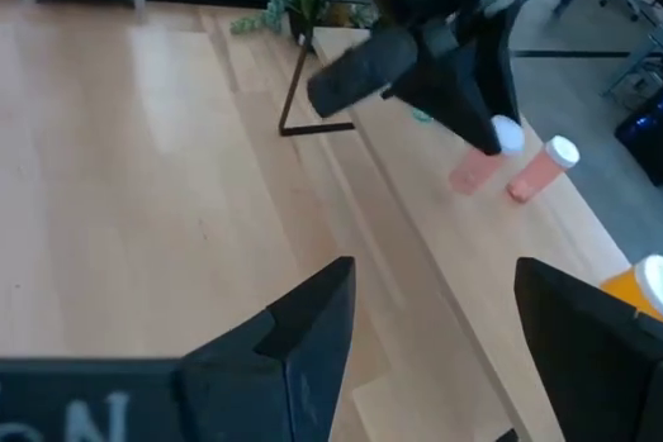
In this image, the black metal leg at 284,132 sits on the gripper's left.
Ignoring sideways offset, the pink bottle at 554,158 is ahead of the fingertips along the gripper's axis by 215 millimeters.
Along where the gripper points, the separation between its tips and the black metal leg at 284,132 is 394 millimeters.
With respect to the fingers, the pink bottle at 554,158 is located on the right.
